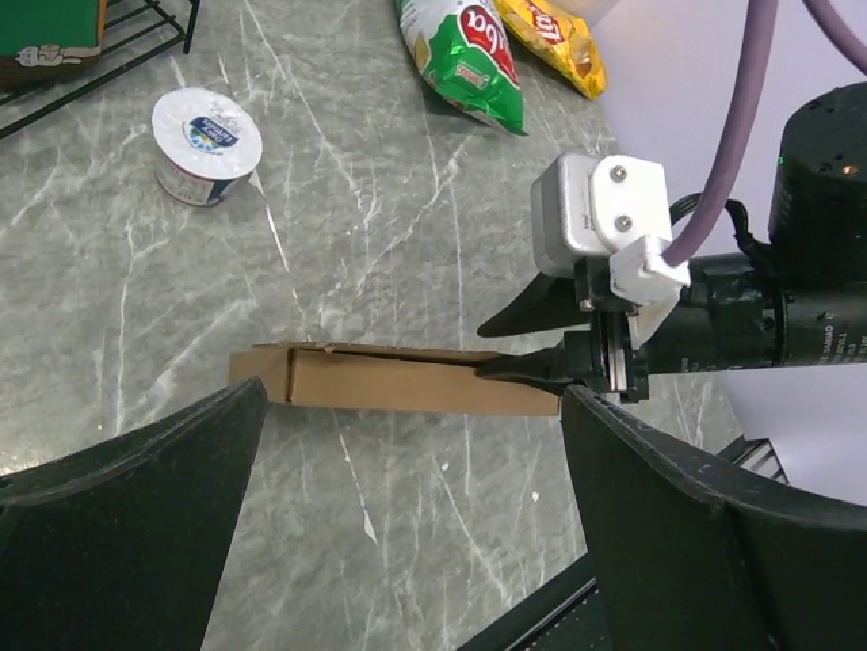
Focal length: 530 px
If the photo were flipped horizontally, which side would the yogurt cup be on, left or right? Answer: Right
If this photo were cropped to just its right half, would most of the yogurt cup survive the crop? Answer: No
